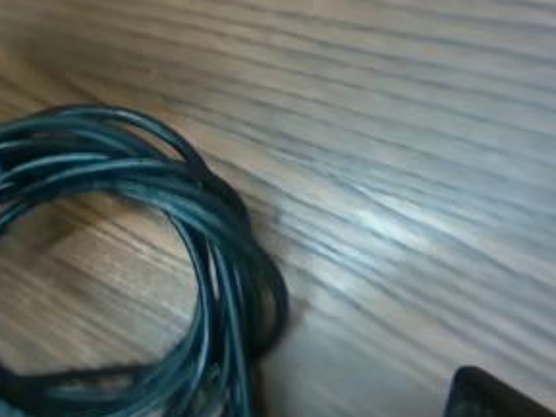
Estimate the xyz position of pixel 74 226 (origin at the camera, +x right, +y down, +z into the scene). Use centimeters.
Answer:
(-8.4, 0.8, 25.2)

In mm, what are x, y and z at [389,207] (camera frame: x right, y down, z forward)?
(38, -1, 230)

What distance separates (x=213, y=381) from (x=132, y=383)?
0.114 feet

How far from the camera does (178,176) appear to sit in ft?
0.685

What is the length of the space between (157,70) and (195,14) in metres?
0.028

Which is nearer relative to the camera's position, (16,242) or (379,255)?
(379,255)

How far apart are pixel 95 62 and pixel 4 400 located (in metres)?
0.141

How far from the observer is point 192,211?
208 mm

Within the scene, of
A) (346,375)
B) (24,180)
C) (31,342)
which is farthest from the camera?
(31,342)

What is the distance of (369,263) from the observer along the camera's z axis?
229 millimetres

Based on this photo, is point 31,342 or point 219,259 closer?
point 219,259

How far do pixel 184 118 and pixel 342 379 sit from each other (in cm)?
11.4

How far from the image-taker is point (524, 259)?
0.722ft

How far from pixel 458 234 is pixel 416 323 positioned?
0.109 ft

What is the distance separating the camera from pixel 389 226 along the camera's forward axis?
0.752 feet

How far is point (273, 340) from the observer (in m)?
0.231

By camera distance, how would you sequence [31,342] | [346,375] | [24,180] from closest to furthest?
[24,180] < [346,375] < [31,342]

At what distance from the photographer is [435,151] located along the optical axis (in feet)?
0.752

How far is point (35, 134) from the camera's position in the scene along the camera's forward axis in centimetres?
20.4

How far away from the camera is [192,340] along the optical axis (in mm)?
225

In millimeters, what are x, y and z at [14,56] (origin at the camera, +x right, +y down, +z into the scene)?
(-120, -69, 268)

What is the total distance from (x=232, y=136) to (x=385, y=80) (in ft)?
0.198

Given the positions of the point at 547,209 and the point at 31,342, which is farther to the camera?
the point at 31,342
